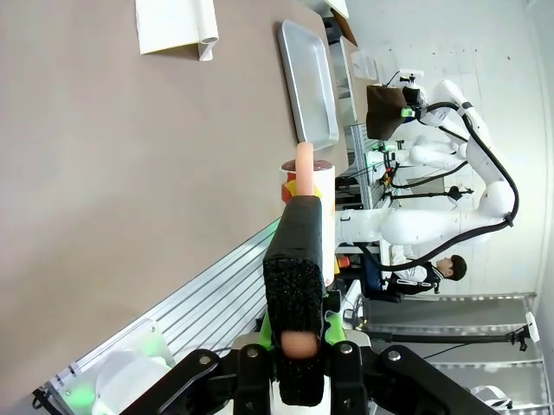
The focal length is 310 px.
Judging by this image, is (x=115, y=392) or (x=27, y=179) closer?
(x=27, y=179)

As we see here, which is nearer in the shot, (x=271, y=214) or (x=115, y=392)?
(x=115, y=392)

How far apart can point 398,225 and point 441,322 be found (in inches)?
138.50

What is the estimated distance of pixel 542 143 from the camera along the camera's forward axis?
2673mm

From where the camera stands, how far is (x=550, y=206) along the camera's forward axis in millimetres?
2807

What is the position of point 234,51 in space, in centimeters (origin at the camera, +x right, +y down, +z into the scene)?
(-8.5, -31.8, 56.3)

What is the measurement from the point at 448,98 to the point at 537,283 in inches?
153.24

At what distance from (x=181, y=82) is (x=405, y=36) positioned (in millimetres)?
3778

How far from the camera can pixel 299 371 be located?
0.345ft

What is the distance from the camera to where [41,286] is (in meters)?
0.256

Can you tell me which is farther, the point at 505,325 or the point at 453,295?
the point at 453,295

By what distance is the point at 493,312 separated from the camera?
3.349 metres

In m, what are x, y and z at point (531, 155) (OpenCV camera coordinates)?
(2.990, -0.673, 2.802)

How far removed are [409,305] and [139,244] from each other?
4426 mm

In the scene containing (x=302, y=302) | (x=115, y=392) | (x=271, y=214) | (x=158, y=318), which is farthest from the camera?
(x=271, y=214)

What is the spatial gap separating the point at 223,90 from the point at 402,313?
4213 mm

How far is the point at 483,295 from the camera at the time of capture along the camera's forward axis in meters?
3.611

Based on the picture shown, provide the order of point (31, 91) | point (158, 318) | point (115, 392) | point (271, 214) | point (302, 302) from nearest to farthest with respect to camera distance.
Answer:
point (302, 302) → point (31, 91) → point (115, 392) → point (158, 318) → point (271, 214)

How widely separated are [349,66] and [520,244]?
3203 millimetres

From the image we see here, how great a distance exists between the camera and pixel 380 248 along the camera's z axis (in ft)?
7.093

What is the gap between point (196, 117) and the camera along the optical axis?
1.555 ft

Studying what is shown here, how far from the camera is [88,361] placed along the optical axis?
0.408 meters

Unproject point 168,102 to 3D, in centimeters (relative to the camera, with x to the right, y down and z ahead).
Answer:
(-16.0, -16.1, 42.3)
